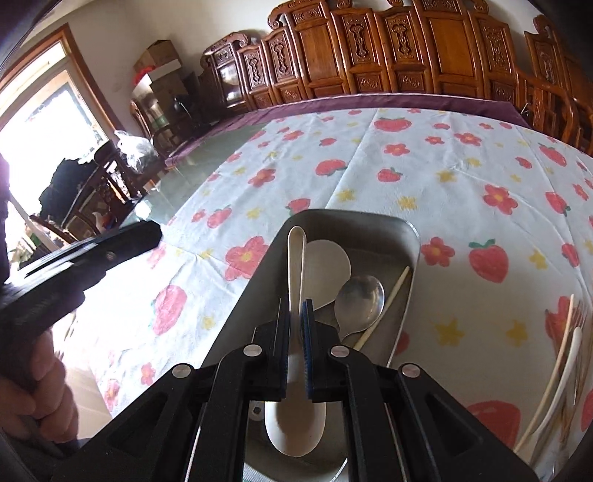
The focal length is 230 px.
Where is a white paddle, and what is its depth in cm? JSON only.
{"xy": [328, 267], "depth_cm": 19.9}
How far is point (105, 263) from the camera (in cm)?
9.1
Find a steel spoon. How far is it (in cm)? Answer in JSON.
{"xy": [360, 300], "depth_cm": 17.7}
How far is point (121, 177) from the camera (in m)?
1.009
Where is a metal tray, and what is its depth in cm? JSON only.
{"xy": [411, 237], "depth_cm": 16.1}
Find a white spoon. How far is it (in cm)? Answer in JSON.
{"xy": [297, 260], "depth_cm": 15.1}
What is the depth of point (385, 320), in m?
0.175
